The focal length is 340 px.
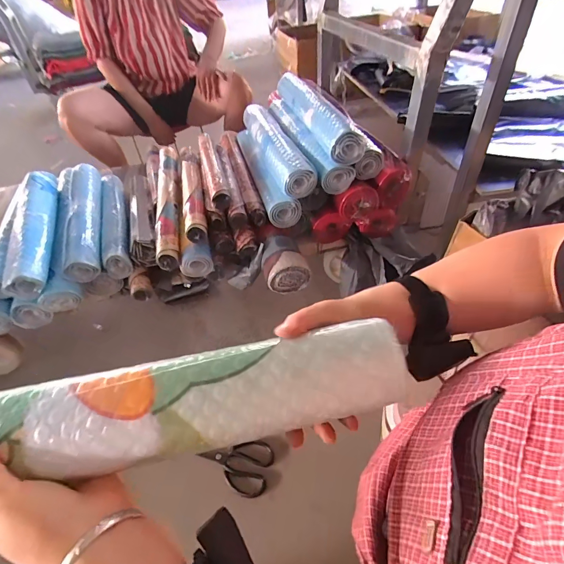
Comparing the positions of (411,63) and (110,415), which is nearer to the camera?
(110,415)

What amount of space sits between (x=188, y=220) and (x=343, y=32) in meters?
0.695

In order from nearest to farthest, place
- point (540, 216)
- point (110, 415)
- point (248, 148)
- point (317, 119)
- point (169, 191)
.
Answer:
point (110, 415) → point (540, 216) → point (317, 119) → point (169, 191) → point (248, 148)

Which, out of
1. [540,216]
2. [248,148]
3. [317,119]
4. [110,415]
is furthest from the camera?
[248,148]

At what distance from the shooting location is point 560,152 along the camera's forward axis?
953mm

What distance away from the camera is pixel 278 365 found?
281 mm

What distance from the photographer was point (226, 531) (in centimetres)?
27.4

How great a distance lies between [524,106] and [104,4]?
157.4 centimetres

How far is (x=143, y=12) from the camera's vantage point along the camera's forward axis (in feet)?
4.566

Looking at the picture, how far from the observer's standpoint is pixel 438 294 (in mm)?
366

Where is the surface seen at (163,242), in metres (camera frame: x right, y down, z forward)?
(-0.265, -0.089, 0.753)

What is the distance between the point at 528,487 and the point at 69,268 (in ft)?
2.679

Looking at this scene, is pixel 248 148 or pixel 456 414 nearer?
pixel 456 414

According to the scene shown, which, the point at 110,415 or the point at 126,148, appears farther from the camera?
the point at 126,148

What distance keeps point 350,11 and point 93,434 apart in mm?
2866

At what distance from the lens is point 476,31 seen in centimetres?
146.1

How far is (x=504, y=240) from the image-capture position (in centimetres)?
37.3

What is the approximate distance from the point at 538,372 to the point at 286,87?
1.016 metres

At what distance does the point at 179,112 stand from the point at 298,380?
1.717m

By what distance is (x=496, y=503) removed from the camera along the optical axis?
0.208 metres

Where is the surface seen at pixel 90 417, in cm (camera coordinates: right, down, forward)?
(-14.9, 10.5, 26.3)

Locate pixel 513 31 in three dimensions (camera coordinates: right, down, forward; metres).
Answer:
(0.452, -0.487, 0.660)

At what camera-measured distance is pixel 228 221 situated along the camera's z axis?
799 millimetres
